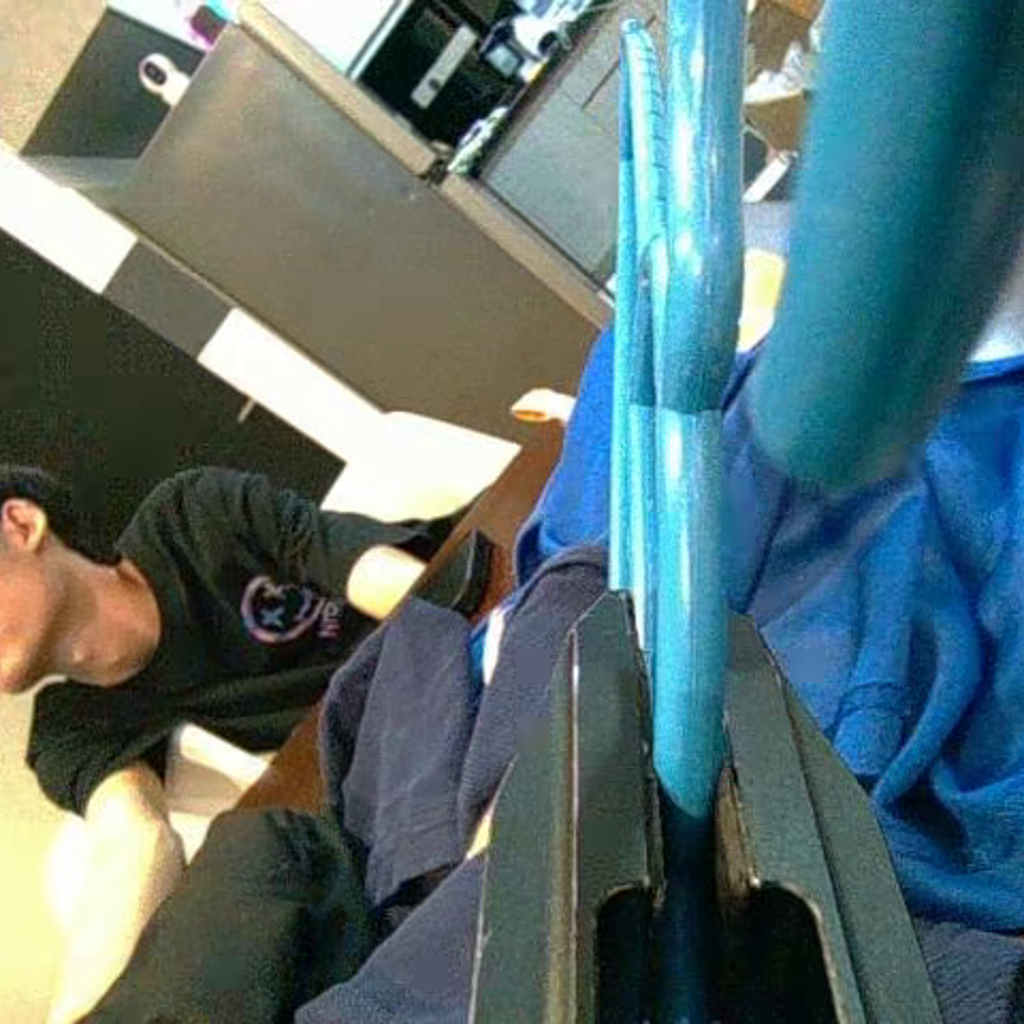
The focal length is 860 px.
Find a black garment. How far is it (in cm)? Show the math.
Position in the image: (246, 564)
Opposite edges: (68, 807), (308, 501)
Span in pixels = √((308 − 68)² + (807 − 501)²) = 389 px
Real span ≈ 37.1 cm
Depth = focal length × real span / span in pixels = 860 × 37.1 / 389 = 82.0 cm
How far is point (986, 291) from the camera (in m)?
0.068
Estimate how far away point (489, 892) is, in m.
0.066
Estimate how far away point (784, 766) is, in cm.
7.2
